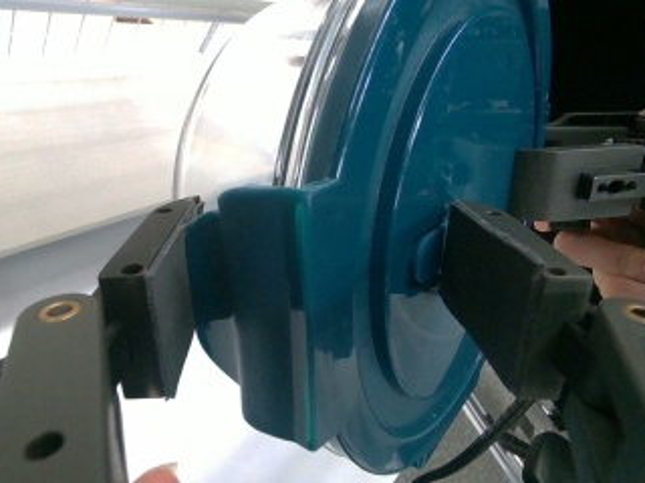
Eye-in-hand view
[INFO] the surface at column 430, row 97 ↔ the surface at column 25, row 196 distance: 28.4 centimeters
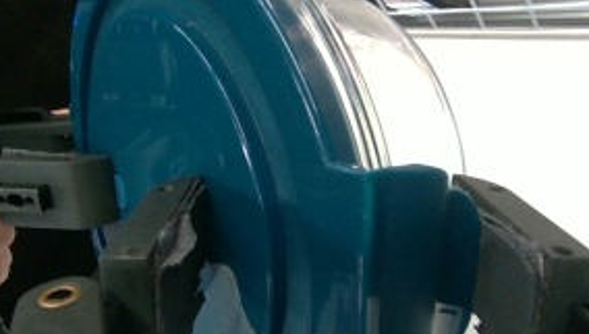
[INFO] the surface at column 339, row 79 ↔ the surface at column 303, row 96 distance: 0.7 centimeters
